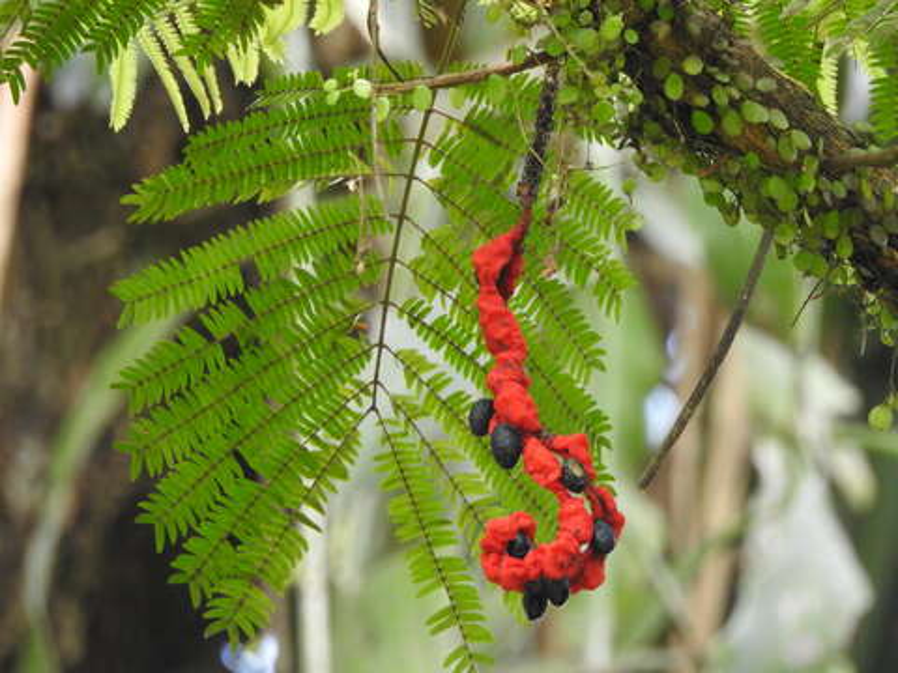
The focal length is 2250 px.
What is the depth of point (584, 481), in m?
0.503
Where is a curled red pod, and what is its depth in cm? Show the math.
Location: (526, 430)
Edge pixels: (549, 68), (552, 602)
Size in pixels = √((552 − 549)² + (602 − 68)²) = 534 px
Actual size ≈ 12.0 cm
Distance = focal length × actual size ÷ size in pixels = 2250 × 12.0 ÷ 534 = 50.6 cm
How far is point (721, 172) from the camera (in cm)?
54.3
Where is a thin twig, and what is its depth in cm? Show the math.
Location: (711, 361)
Edge pixels: (644, 488), (771, 230)
Size in pixels = √((771 − 644)² + (488 − 230)²) = 288 px
Actual size ≈ 7.4 cm
Distance = focal length × actual size ÷ size in pixels = 2250 × 7.4 ÷ 288 = 57.8 cm
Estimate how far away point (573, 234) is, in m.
0.588
